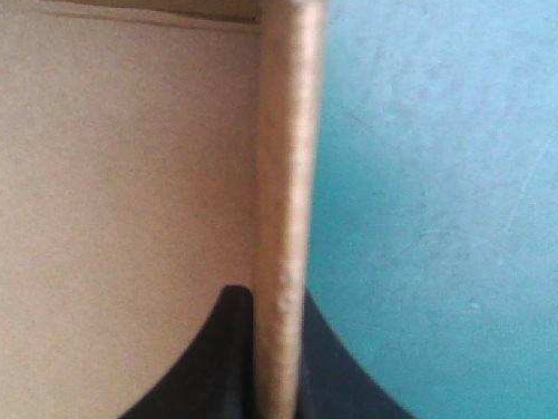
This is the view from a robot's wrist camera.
The scene depth at the point at (61,52) is 5.9 inches.
Seen from the camera, of the point at (138,284) and the point at (37,41) the further one is the point at (138,284).
Measured point to point, the point at (138,284) and the point at (511,11) are 5.3 inches apart.
Seen from the camera, the point at (252,49) lies at a depth of 5.9 inches.
The distance of the point at (90,37) from the point at (61,52) is about 0.4 inches.
